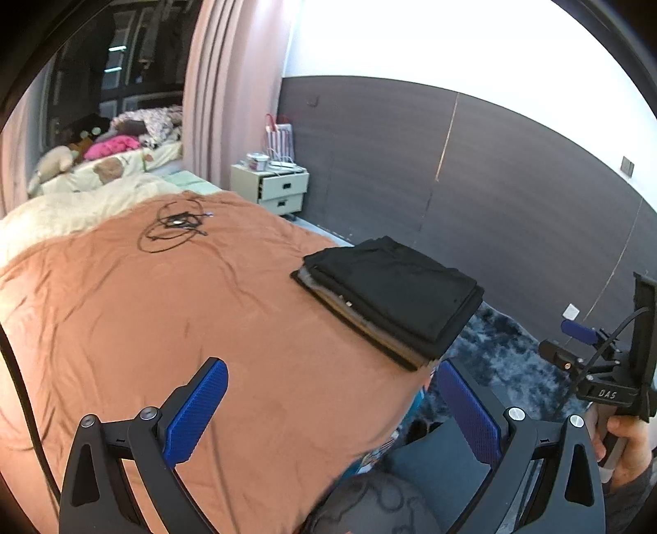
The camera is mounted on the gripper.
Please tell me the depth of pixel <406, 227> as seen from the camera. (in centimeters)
136.9 centimeters
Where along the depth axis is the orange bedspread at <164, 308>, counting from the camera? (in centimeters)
43.6 centimeters
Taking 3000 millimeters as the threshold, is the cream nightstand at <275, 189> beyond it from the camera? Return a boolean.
false
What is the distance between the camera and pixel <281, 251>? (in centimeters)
67.1 centimeters
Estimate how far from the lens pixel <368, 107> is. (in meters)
1.184 meters
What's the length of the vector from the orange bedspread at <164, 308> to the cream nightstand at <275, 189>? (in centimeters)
121.3 centimeters
